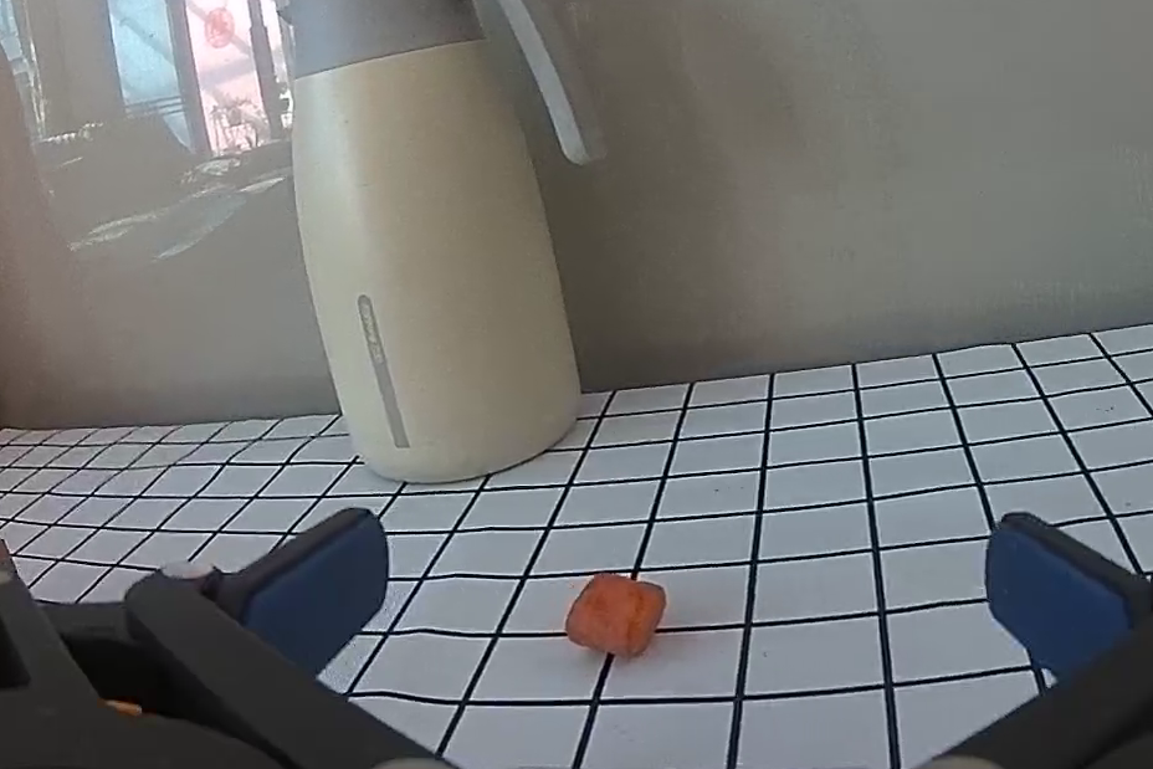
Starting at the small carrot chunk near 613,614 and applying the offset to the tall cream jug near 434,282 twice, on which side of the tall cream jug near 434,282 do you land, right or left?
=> left
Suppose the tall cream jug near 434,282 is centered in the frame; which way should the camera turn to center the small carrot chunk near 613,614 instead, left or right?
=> right
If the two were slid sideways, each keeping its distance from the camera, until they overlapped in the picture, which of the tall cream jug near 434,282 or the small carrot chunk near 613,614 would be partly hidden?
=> the tall cream jug
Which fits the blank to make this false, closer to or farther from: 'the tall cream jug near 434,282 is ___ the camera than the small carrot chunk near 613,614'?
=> closer to
